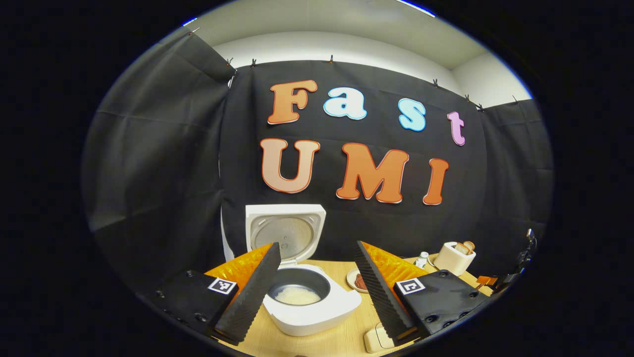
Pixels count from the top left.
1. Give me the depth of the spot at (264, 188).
Around 0.787 m.
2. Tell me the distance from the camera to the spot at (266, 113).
Around 0.746 m.
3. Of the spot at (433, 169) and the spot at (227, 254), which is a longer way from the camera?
The spot at (227, 254).
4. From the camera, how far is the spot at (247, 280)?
Around 0.077 m.
